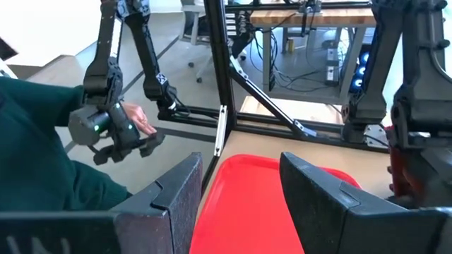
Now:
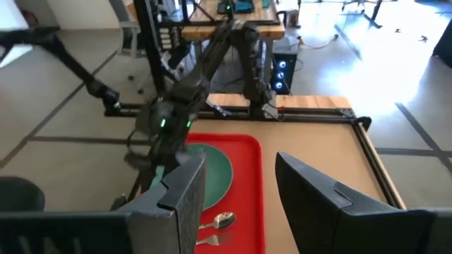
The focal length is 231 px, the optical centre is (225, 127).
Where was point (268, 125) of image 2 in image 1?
[373, 158]
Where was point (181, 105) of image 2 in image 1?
moved
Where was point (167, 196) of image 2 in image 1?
on the gripper
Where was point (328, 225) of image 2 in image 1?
on the gripper
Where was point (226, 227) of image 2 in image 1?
out of view
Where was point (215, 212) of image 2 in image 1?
out of view
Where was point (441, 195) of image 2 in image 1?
out of view
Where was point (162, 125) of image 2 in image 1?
moved
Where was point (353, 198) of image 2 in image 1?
on the gripper
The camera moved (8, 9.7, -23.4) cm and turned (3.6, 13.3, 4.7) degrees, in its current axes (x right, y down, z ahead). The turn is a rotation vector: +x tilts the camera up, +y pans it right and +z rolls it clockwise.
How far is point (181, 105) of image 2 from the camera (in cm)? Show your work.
Same point in image 1: it moved, so can't triangulate
Depth by eye ≈ 49.1 cm
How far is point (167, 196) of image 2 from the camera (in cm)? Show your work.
Same point in image 1: it moves with the camera, so can't triangulate
Depth by eye ≈ 6.6 cm
